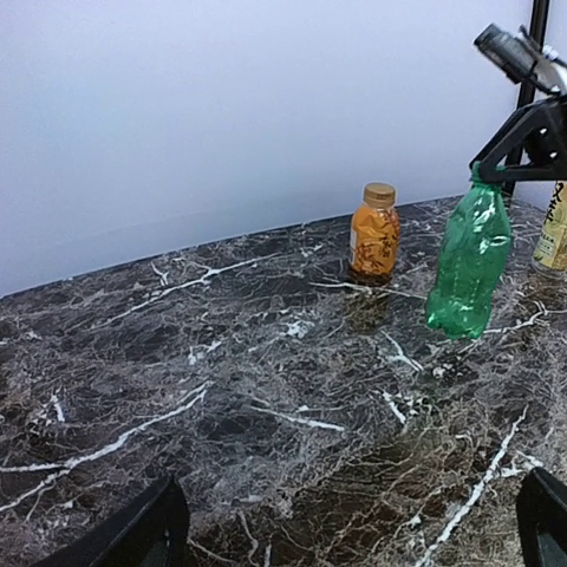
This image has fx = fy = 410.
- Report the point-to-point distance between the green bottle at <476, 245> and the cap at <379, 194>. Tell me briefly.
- Around 191mm.
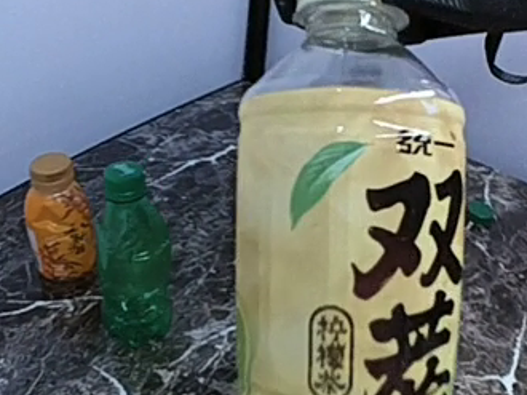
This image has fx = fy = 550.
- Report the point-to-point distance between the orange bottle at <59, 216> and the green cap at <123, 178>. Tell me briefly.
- Around 132mm.
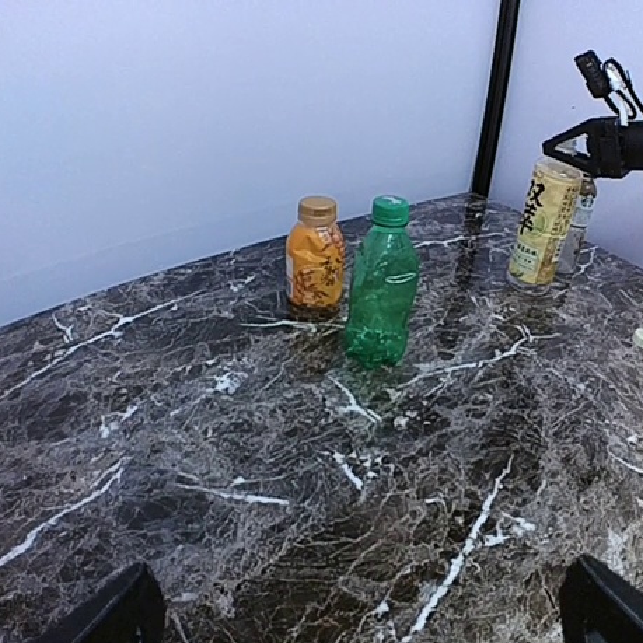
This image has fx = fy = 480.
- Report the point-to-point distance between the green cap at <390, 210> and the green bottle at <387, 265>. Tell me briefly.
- Around 46mm.
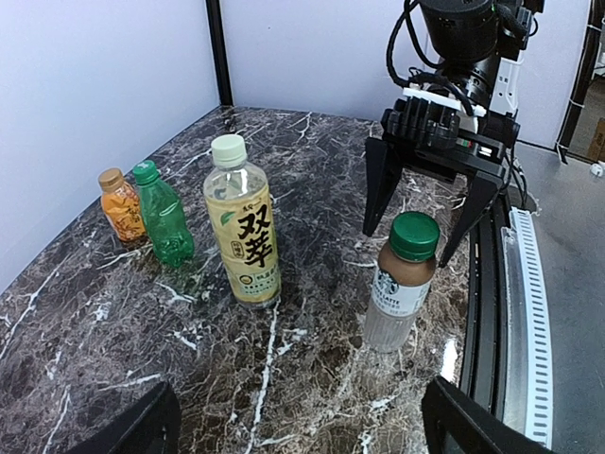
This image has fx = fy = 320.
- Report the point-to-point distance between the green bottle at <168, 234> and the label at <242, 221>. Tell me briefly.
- Around 162mm.
